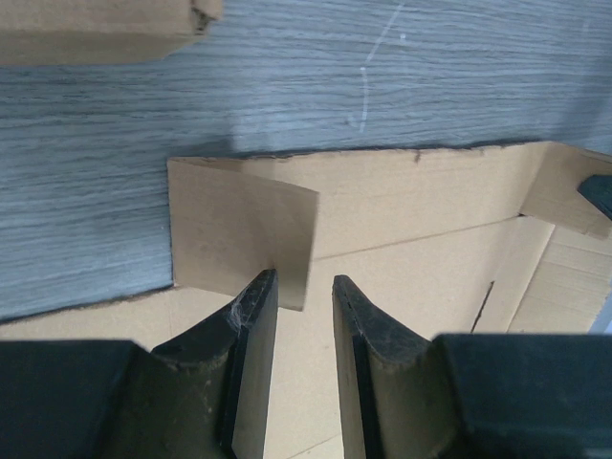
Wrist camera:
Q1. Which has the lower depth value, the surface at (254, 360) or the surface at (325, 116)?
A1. The surface at (254, 360).

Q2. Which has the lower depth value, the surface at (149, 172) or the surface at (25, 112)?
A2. The surface at (25, 112).

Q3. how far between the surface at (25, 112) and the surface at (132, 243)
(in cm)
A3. Approximately 5.7 centimeters.

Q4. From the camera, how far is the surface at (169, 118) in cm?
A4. Approximately 13.3 centimeters.

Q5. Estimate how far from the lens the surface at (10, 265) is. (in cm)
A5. Approximately 13.0 centimeters.

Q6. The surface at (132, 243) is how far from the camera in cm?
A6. Approximately 14.8 centimeters.

